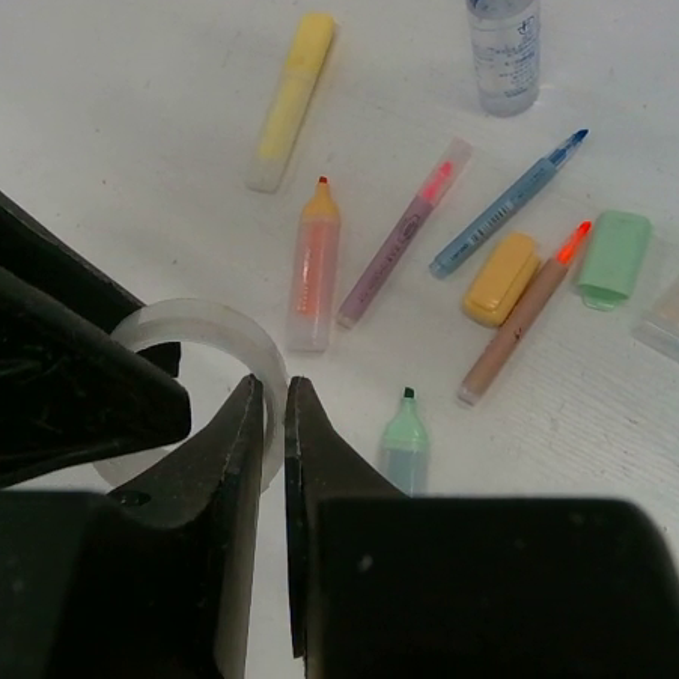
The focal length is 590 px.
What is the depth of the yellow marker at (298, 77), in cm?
37.2
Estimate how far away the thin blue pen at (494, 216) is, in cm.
29.9
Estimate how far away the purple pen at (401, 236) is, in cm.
32.3
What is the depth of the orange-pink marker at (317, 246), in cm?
34.9
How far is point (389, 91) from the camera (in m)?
0.354
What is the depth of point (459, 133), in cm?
33.1
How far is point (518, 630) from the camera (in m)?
0.030
